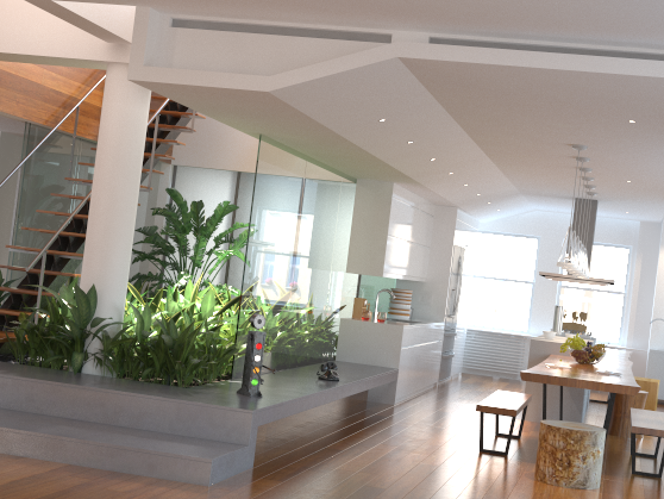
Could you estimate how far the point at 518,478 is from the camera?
7269 millimetres

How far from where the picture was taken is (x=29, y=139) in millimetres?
9623

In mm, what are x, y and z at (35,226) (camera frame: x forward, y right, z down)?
(9868, -2678, -204)

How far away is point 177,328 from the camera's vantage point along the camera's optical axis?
8.33 metres

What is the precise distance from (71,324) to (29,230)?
8.62 ft

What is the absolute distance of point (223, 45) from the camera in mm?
6375

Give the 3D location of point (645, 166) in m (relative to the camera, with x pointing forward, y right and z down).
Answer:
(9.10, 2.76, -0.74)

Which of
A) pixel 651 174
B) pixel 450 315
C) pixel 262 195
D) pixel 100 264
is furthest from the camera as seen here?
pixel 450 315

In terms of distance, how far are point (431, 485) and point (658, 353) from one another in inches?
324

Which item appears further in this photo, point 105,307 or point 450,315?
point 450,315

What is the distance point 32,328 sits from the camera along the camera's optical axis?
768 centimetres

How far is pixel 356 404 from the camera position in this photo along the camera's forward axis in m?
10.4

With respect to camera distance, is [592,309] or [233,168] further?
[592,309]

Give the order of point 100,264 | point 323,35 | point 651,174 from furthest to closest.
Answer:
point 651,174
point 100,264
point 323,35

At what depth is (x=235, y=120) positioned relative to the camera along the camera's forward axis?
25.0 ft

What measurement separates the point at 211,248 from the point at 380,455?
501cm

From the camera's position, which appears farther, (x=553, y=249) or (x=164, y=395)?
(x=553, y=249)

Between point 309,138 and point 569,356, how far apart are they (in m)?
3.99

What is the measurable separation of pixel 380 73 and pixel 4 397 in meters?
3.23

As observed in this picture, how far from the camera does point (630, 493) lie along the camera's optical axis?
23.3 ft

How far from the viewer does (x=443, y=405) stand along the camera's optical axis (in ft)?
36.7

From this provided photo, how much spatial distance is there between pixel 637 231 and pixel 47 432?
35.3 feet

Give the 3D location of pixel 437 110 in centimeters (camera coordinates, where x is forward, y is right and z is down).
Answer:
(749, 75, -99)
